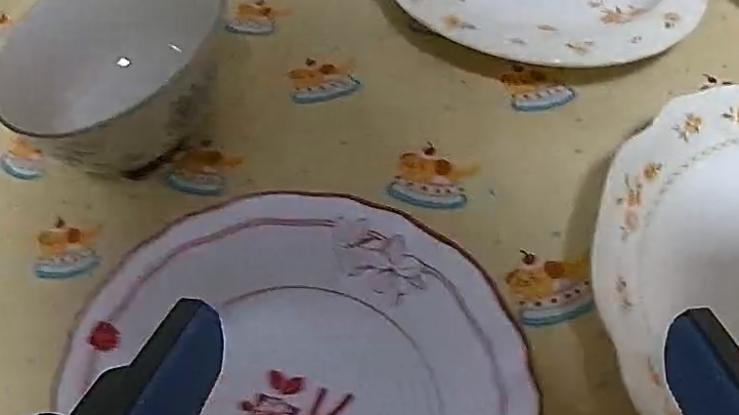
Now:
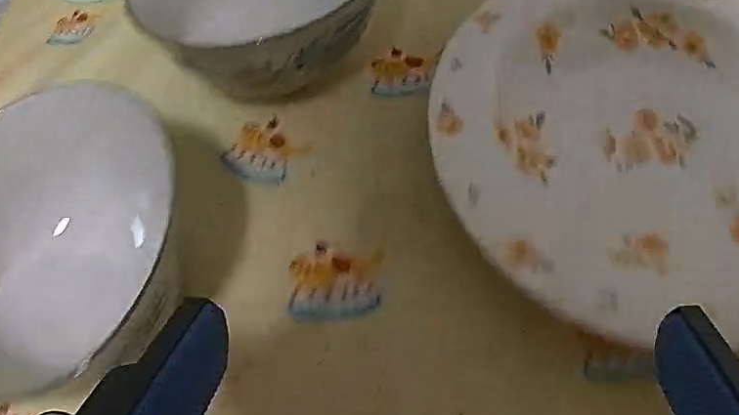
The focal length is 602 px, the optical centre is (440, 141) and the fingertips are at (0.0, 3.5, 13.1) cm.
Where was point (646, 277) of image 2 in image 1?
[543, 33]
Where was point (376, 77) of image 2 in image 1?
out of view
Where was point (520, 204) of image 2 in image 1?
[448, 4]
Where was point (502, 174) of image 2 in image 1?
out of view
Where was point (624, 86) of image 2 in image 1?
out of view
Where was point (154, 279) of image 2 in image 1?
[191, 69]
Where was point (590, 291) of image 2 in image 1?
[505, 39]
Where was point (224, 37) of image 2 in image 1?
out of view
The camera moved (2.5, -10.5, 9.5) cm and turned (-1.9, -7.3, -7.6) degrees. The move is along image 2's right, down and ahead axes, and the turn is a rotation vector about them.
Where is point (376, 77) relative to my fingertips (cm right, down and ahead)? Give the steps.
In image 1: out of view, so can't triangulate
Depth by eye ≈ 29.9 cm
Right of the camera = (x - centre x) * depth / focal length = (376 - 440) * 29.9 / 602 = -3.2 cm
Down from the camera = (y - centre y) * depth / focal length = (77 - 141) * 29.9 / 602 = -3.2 cm
Offset = (right, down, depth) - fingertips = (-3.2, -3.2, 29.9) - (0.0, 3.5, 13.1) = (-3.2, -6.7, 16.8) cm
Between the fingers? no
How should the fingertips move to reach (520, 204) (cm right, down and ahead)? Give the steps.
In image 1: (448, 4)
Lens distortion: small
Without the rotation = (448, 4) rotated by (1.9, 7.3, 7.6) degrees = (545, -11)
Disparity in y = -11 - 204 = -215 px
Pixels from centre = -11 - 141 = -152 px
Depth = (focal length * move down - pixels from centre * move ahead) / disparity = (602 * (-10.5) - (-152) * 9.5) / (-215) = (-6321 - (-1444)) / (-215) = -4877 / (-215) = 22.7 cm
Right of the camera = (x - centre x) * depth / focal length = (520 - 440) * 22.7 / 602 = 3.0 cm
Down from the camera = (y - centre y) * depth / focal length = (204 - 141) * 22.7 / 602 = 2.4 cm
Offset = (right, down, depth) - fingertips = (3.0, 2.4, 22.7) - (0.0, 3.5, 13.1) = (3.0, -1.1, 9.6) cm
Between the fingers? no
